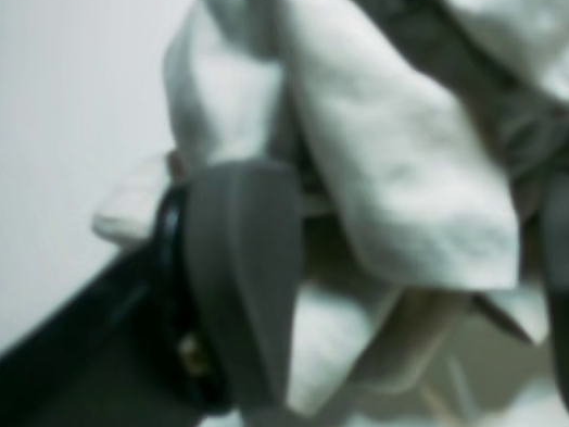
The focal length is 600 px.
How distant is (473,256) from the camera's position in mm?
108

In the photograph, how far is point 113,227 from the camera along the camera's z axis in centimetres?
16.2

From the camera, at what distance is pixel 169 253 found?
89mm

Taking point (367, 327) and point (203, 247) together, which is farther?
point (367, 327)

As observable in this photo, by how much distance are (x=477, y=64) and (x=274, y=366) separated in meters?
0.069

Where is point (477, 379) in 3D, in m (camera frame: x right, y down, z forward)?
(0.049, 0.043, 0.145)

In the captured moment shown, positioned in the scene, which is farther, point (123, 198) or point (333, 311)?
point (123, 198)

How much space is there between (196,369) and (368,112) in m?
0.055

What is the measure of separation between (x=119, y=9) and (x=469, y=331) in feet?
0.563

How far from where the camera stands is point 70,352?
0.075 metres

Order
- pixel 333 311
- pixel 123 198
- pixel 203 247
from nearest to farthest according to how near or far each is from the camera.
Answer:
pixel 203 247 → pixel 333 311 → pixel 123 198

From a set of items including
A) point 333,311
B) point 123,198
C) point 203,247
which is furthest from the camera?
point 123,198

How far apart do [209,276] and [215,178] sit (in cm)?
1.4

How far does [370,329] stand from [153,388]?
5.6cm

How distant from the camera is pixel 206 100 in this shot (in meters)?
0.137

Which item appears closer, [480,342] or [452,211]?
[452,211]

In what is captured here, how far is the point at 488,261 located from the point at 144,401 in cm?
6.4

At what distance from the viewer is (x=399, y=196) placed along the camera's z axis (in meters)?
0.111

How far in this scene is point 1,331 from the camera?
0.185 meters

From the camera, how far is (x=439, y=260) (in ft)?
0.358

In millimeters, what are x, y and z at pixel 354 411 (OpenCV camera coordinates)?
(18, 50, 148)

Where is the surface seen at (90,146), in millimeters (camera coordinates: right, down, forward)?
(-60, -21, 212)

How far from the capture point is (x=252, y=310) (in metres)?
0.089
